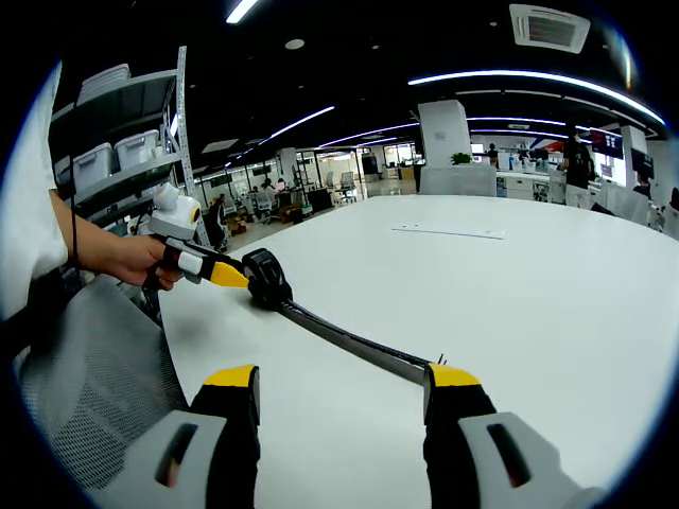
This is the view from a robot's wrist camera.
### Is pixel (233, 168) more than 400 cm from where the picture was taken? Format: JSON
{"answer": true}

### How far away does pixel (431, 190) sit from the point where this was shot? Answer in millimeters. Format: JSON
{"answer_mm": 1118}

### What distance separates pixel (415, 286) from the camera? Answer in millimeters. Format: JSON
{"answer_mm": 315}

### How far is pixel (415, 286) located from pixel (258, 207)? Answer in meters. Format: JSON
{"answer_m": 5.450}

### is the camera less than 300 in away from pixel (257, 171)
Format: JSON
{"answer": true}

